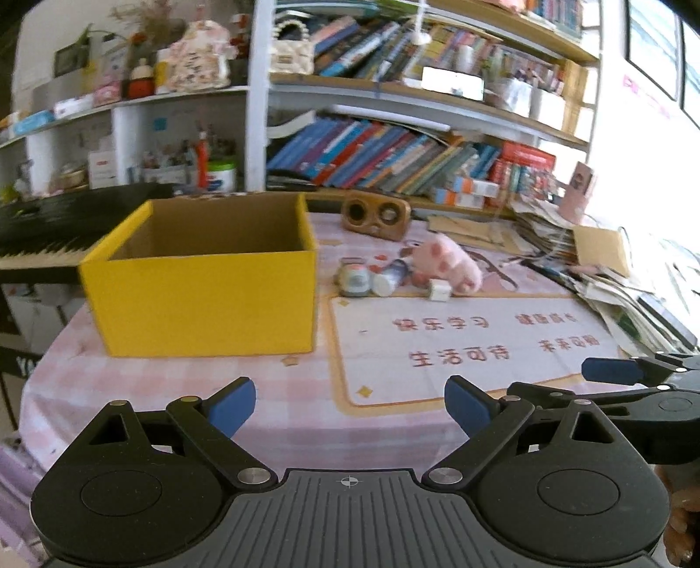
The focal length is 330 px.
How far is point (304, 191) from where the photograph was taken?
77.3 centimetres

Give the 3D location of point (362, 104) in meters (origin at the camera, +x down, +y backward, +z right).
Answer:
(-0.552, -0.795, 0.031)

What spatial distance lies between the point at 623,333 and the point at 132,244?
77.6 cm

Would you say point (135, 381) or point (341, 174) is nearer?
point (135, 381)

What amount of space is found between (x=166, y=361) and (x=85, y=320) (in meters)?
0.169

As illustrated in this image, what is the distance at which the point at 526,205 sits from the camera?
0.760m

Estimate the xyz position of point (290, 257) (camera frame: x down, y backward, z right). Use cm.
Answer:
(-3.8, -28.0, -5.3)

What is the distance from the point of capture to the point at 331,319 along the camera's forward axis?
405 mm

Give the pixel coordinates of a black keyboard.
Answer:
[44, 227]

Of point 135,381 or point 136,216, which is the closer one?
point 135,381

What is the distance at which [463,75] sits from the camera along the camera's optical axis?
63.1 centimetres

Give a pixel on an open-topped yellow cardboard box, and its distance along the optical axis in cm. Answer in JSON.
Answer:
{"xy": [201, 301], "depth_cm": 28.3}

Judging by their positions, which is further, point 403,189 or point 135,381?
point 403,189

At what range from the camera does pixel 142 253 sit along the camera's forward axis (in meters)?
0.389

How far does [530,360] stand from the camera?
370 millimetres

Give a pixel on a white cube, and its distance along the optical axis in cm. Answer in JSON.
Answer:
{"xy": [439, 289], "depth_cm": 45.6}

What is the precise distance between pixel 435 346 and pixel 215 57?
0.722 meters

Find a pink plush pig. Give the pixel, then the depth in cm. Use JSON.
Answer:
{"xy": [449, 261], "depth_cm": 45.6}

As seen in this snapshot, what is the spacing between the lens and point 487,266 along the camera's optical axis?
0.598 metres

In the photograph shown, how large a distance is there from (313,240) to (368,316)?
149mm

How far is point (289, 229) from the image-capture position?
0.475 meters
